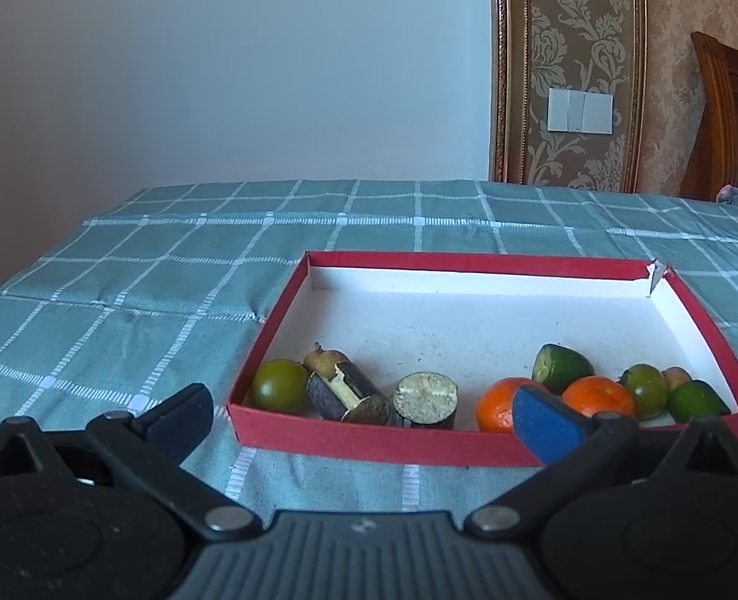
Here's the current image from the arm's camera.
Q: What is the depth separation between the spot at x=705, y=294 and the spot at x=186, y=57, the farther of the two? Report lengths in metres.
A: 0.362
Q: Measure the straight-line distance from the spot at x=621, y=490 to the spot at x=705, y=294. Report lengths in metres.
A: 0.430
Q: Which is farther away in this picture, the spot at x=546, y=563 or the spot at x=719, y=316?
A: spot at x=719, y=316
Q: the spot at x=621, y=490 vs the spot at x=258, y=128, which is further away
A: spot at x=258, y=128
Q: the depth at the spot at x=468, y=164? Report lengths in metres.
A: 0.890
Q: Please estimate how far the spot at x=546, y=563 lies from the spot at x=468, y=164. Report lengths in metres.
A: 0.913
Q: I want to know how far the spot at x=258, y=128 is from the spot at x=719, y=316. Report lengths in metres.
A: 0.811
